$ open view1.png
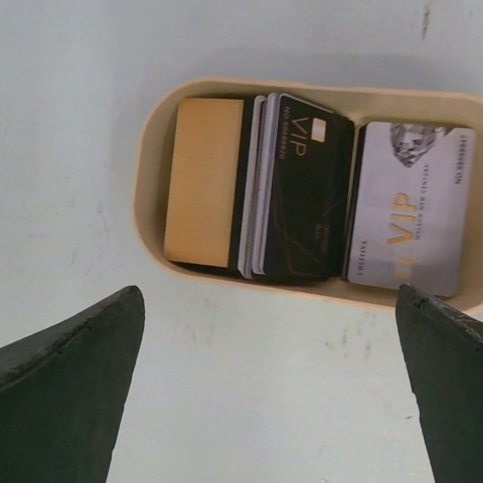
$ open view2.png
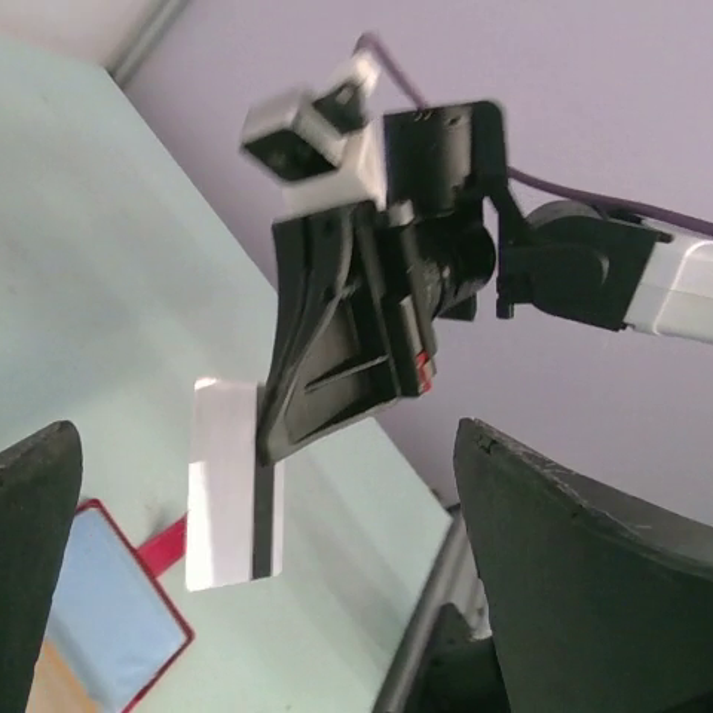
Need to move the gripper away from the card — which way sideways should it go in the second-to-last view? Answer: left
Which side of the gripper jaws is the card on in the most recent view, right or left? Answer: left
